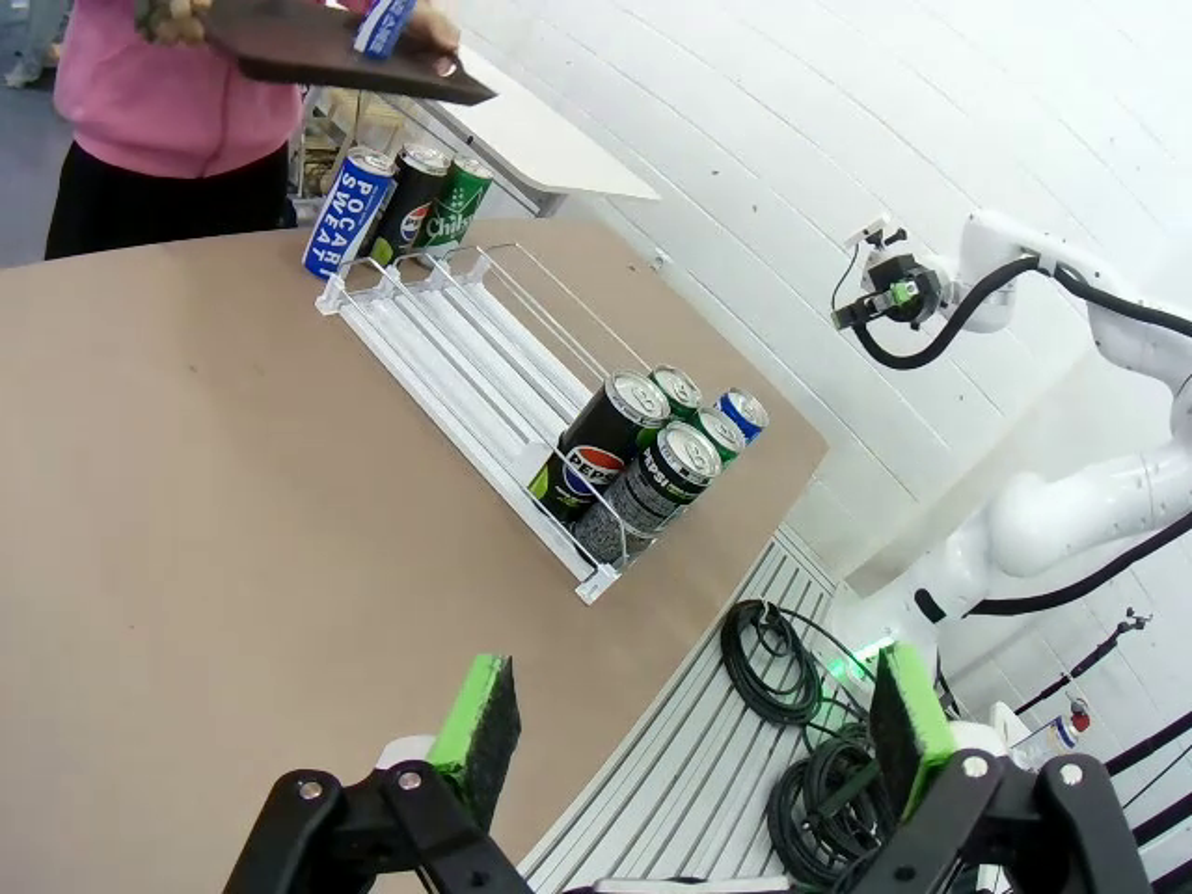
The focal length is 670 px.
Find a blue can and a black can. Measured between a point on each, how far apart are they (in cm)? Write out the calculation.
Blue can: pixel (738, 405), depth ≈ 61.9 cm
Black can: pixel (423, 166), depth ≈ 62.2 cm
Difference in the image plane ≈ 39.1 cm
Depth difference = 62.2 - 61.9 = 0.3 cm
Straight-line distance = √(difference in the image plane² + depth difference²) = √(39.1² + 0.3²) = 39.1 cm
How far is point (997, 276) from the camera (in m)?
0.77
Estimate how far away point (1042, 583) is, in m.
1.73
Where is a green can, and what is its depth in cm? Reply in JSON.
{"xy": [466, 185], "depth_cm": 69.1}
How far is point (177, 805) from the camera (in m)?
0.27
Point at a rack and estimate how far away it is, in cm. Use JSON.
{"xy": [477, 343], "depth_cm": 69.4}
